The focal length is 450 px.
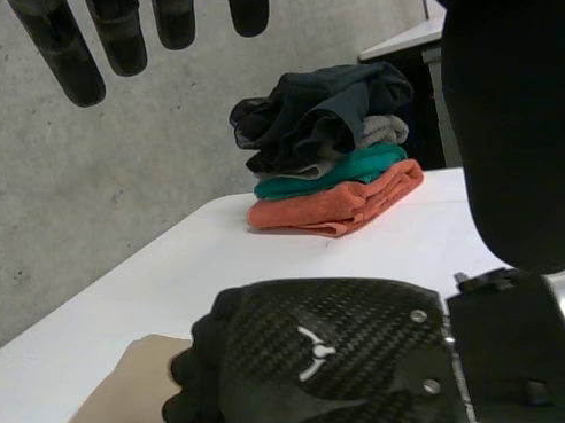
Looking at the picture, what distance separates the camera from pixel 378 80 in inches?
24.15

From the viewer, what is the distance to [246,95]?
1.11 metres

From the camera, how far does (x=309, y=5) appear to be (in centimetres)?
141.0

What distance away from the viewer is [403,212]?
616 mm

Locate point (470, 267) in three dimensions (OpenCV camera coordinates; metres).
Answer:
(0.185, 0.055, 0.452)

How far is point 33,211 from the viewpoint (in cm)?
66.0

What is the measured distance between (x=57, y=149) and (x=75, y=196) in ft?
0.26

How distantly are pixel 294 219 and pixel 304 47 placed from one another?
35.20 inches

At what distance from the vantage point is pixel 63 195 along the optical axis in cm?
70.2

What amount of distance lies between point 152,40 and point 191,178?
283 mm

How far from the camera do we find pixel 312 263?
0.56 meters

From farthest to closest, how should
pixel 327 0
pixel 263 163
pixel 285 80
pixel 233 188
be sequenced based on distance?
pixel 327 0 > pixel 233 188 > pixel 263 163 > pixel 285 80

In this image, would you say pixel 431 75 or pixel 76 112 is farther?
pixel 431 75

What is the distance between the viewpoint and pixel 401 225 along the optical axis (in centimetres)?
58.5

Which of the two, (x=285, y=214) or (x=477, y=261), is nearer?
(x=477, y=261)

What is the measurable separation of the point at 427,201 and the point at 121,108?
0.55 meters

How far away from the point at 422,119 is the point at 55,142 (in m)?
1.41

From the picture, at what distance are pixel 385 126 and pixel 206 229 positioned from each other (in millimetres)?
358

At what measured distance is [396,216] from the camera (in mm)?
612

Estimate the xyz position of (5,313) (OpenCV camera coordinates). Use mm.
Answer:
(-393, 145, 619)

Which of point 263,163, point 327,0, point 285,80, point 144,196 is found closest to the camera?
point 285,80

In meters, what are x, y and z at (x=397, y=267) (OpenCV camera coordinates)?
(0.124, 0.061, 0.491)
